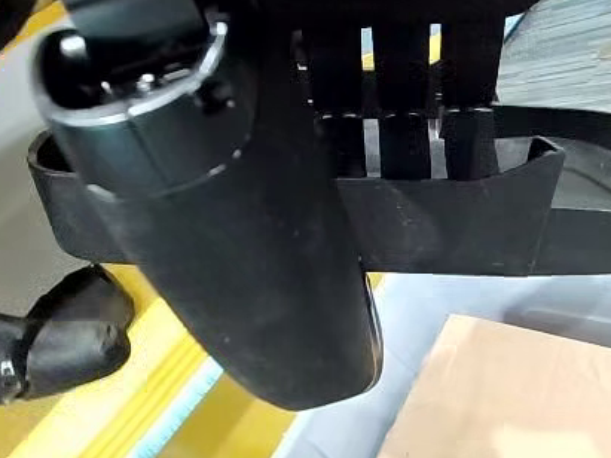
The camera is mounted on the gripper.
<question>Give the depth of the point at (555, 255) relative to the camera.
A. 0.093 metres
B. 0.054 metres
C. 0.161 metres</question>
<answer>A</answer>
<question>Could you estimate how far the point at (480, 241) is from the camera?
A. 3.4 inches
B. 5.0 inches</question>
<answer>A</answer>
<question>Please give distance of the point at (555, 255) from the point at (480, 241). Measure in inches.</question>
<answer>0.8 inches</answer>
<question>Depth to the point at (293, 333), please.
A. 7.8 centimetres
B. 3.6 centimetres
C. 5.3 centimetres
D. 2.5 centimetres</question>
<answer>A</answer>
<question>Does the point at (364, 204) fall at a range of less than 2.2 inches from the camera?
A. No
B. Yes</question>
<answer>A</answer>
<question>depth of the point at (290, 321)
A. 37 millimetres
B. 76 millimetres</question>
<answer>B</answer>
